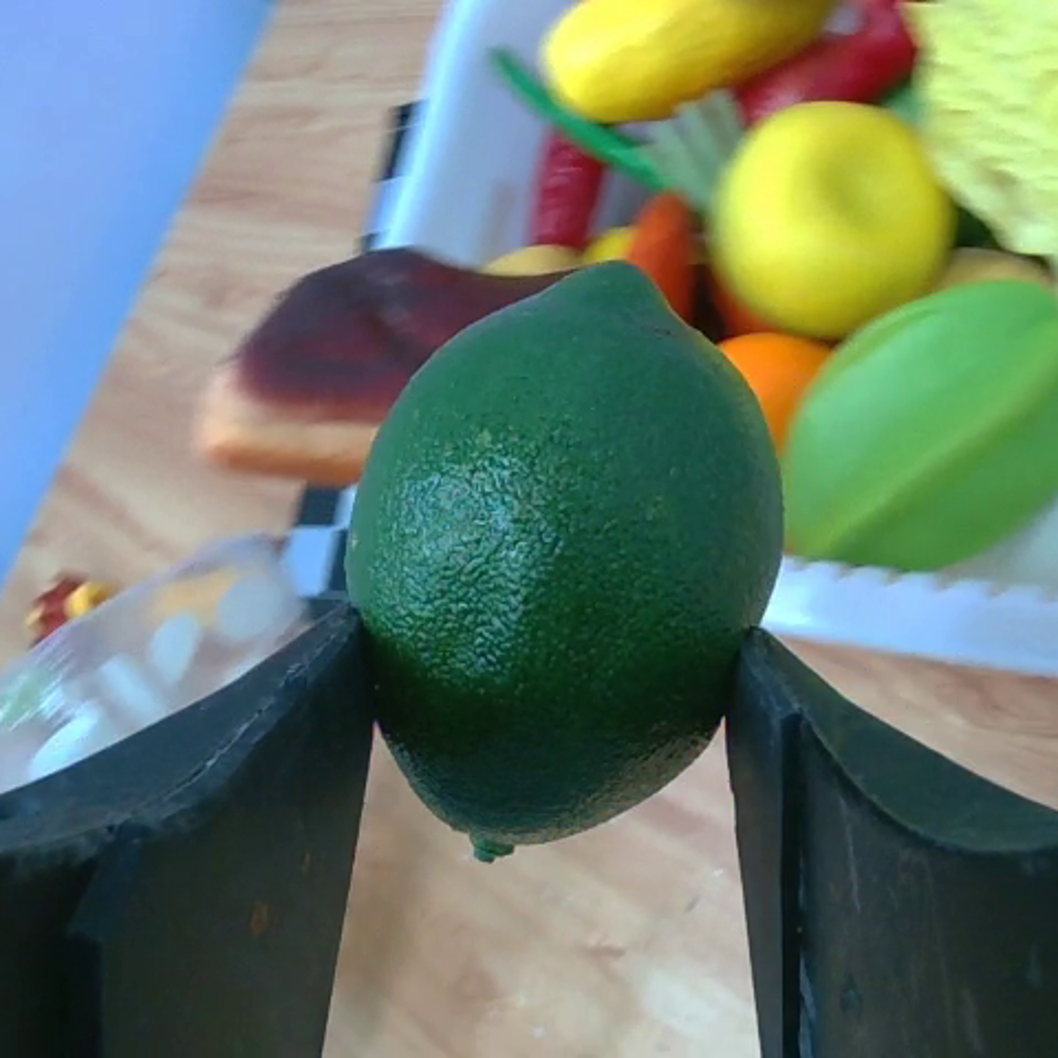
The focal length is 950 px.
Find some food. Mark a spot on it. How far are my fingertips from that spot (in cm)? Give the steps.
Where the fingertips would meet: at (552, 638), depth ≈ 14.9 cm
Food: at (563, 549), depth ≈ 11.7 cm
Forward = object depth - fingertip depth = 11.7 - 14.9 = -3.2 cm
Right of the fingertips ≈ 0.3 cm
Down from the fingertips ≈ -1.5 cm
Straight-line distance = sqrt(forward^2 + right^2 + down^2) = sqrt((-3.2)^2 + 0.3^2 + (-1.5)^2) = 3.5 cm
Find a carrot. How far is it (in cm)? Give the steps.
Location: (660, 247)
Edge pixels: (626, 252), (697, 258)
Size in the image = sqrt((697 - 626)^2 + (258 - 252)^2) = 71 px
True size ≈ 2.6 cm
Distance from the camera = focal length * true size / size in the image = 950 * 2.6 / 71 = 34.8 cm
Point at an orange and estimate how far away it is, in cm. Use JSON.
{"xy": [776, 362], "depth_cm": 30.5}
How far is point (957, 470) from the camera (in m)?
0.234
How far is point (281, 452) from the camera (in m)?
0.284
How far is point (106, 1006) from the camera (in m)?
0.065
